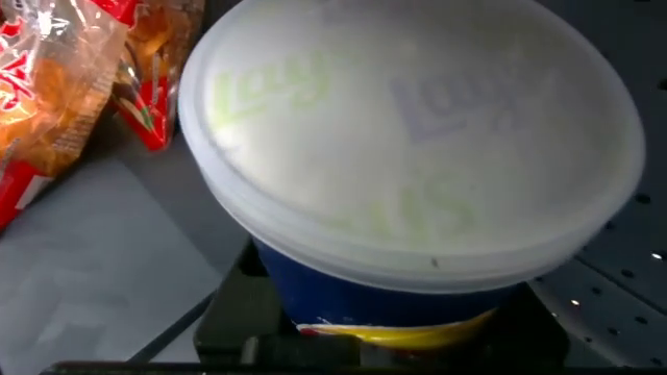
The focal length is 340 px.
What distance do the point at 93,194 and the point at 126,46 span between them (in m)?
0.13

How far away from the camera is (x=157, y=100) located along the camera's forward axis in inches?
12.12

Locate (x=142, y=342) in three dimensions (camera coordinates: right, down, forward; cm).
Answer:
(-12.3, 9.7, 22.2)

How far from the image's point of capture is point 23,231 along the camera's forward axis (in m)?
0.27

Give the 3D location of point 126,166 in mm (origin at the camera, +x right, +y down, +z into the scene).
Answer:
(-188, -23, 312)

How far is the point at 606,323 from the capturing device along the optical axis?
0.707 ft

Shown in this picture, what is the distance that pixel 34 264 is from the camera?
25.4cm

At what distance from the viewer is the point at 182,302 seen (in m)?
0.24

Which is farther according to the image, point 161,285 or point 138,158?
point 138,158

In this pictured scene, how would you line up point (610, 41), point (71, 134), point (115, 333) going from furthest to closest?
1. point (71, 134)
2. point (115, 333)
3. point (610, 41)

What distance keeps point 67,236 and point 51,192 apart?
56 mm

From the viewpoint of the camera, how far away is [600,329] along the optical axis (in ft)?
0.72

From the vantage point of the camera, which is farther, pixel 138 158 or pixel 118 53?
pixel 138 158

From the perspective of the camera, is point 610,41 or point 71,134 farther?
point 71,134

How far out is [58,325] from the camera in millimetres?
228

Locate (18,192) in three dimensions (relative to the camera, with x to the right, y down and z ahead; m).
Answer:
(-0.254, 0.000, 0.278)

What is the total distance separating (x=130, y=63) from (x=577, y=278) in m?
0.37

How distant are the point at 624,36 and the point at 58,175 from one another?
39.5cm

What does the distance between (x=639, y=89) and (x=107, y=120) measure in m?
0.41

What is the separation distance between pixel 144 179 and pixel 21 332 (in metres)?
0.13

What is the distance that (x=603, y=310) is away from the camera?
0.697ft

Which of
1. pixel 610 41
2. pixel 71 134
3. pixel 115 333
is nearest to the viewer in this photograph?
pixel 610 41

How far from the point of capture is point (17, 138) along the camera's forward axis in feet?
0.88
